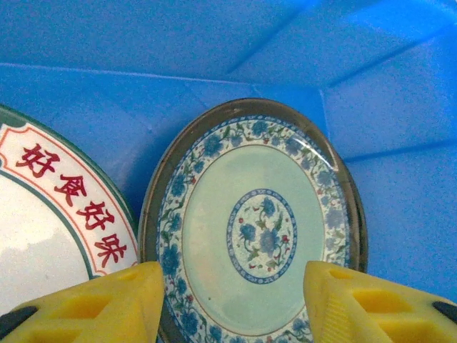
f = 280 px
From the end effector fingertips to the teal patterned plate at (257, 229) it is 0.071 m.
The side-to-side move that centers the gripper on the red-character plate at (43, 229) is 0.077 m left.
As far as I can tell, the red-character plate at (43, 229) is 0.113 m from the camera.
